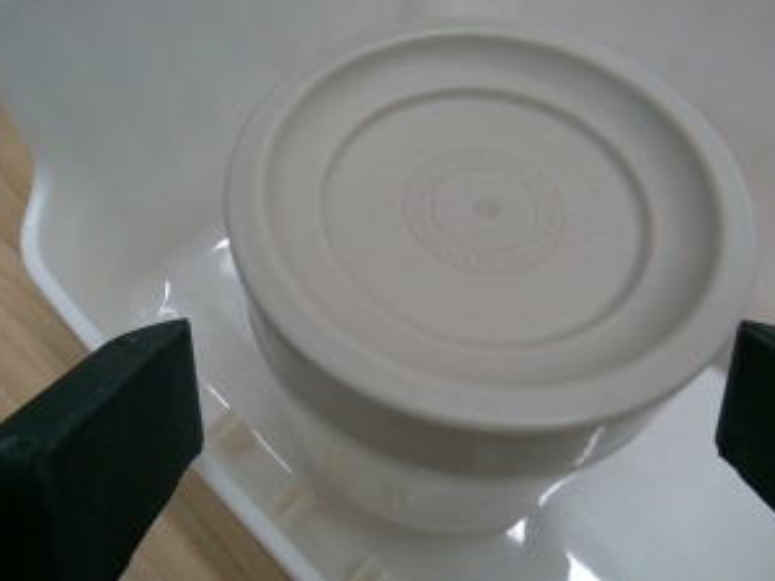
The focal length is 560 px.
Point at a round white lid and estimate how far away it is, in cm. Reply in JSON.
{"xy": [489, 220], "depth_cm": 8.8}
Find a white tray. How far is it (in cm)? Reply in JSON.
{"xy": [127, 81], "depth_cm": 13.2}
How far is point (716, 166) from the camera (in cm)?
8.6
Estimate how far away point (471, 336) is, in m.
0.077
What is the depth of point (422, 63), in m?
0.101
